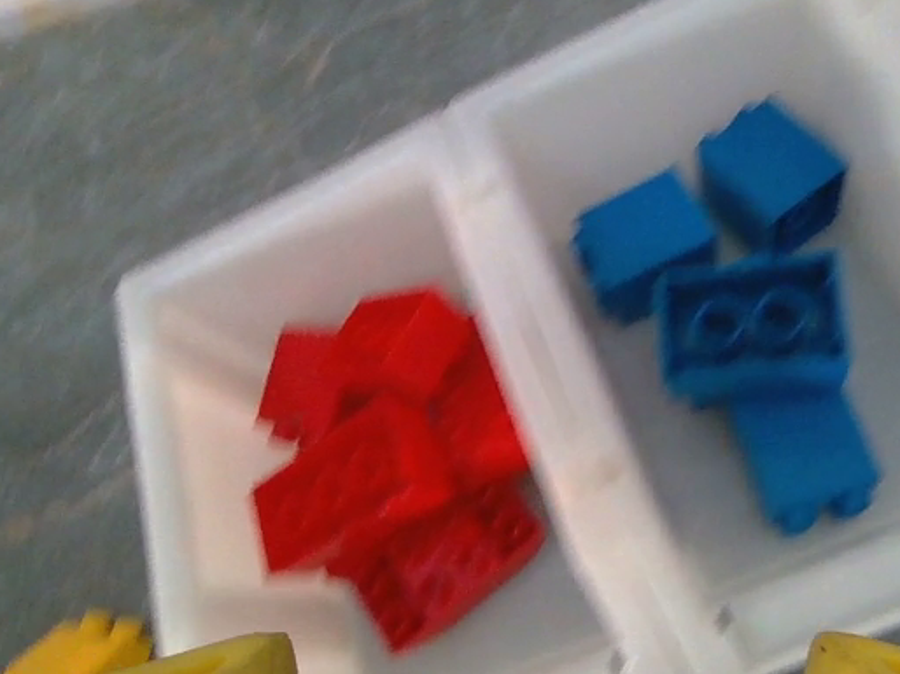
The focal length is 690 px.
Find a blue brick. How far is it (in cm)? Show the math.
Pixel: (753, 326)
Edges: (659, 339), (843, 316)
Size in the image = √((843 - 659)² + (339 - 316)²) = 185 px
Physical size ≈ 4.7 cm
Depth = focal length × physical size / size in the image = 690 × 4.7 / 185 = 17.5 cm
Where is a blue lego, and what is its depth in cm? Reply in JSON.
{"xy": [773, 179], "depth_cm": 21.9}
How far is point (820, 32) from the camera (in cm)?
19.3
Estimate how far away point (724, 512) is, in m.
0.222
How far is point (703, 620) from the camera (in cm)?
16.9
